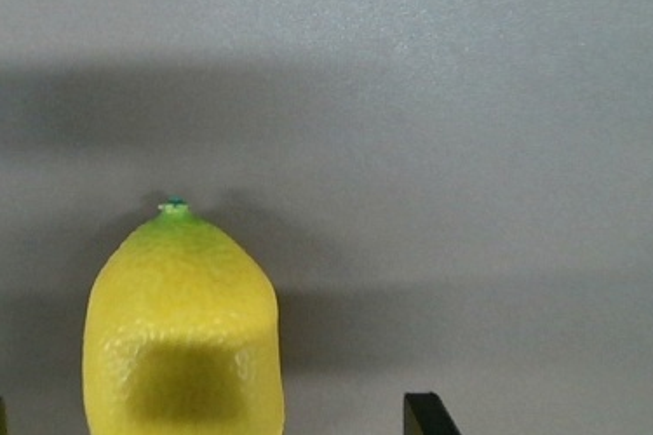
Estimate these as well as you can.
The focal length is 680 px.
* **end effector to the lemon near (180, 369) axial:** 0.6 inches
